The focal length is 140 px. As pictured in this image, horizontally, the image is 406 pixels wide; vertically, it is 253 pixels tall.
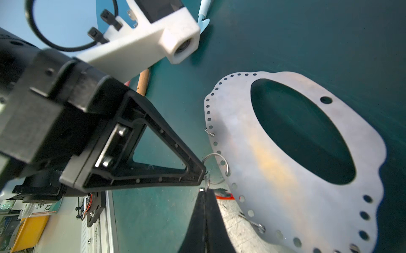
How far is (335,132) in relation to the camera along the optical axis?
120 mm

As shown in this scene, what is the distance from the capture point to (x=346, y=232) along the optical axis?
91 mm

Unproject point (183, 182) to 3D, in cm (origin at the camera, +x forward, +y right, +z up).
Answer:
(12.9, -1.9, -5.7)

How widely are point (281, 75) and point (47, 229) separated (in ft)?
3.001

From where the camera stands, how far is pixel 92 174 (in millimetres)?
96

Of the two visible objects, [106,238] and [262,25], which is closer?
[262,25]

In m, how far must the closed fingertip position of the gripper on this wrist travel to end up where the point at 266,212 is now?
0.064

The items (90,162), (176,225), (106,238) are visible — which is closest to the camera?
(90,162)

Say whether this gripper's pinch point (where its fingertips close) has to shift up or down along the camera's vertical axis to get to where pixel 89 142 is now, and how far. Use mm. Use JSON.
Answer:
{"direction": "up", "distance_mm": 34}

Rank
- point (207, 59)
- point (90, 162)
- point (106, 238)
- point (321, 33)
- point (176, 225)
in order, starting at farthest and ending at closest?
1. point (106, 238)
2. point (207, 59)
3. point (176, 225)
4. point (321, 33)
5. point (90, 162)

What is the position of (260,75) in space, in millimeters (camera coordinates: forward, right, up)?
(178, 70, 47)

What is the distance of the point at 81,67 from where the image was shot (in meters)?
0.079

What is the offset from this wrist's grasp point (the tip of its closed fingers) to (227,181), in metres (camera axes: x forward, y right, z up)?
(0.056, 0.025, -0.015)

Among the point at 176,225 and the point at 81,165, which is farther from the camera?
the point at 176,225

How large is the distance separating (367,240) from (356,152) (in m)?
0.051

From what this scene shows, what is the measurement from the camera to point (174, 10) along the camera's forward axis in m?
0.118

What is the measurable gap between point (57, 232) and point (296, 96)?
0.768 meters

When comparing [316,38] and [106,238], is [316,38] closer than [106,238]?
Yes

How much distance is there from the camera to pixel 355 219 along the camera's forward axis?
0.091m

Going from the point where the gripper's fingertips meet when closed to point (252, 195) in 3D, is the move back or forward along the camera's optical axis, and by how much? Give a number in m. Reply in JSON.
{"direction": "forward", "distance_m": 0.036}

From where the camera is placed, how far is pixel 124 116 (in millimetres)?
101

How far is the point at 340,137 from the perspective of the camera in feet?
0.385

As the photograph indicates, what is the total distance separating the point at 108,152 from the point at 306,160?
16.0 centimetres

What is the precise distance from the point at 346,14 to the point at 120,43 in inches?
8.53

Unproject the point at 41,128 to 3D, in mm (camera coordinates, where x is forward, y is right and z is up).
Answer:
(69, -78, -6)

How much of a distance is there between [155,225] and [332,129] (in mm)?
254

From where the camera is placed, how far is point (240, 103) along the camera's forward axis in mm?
174
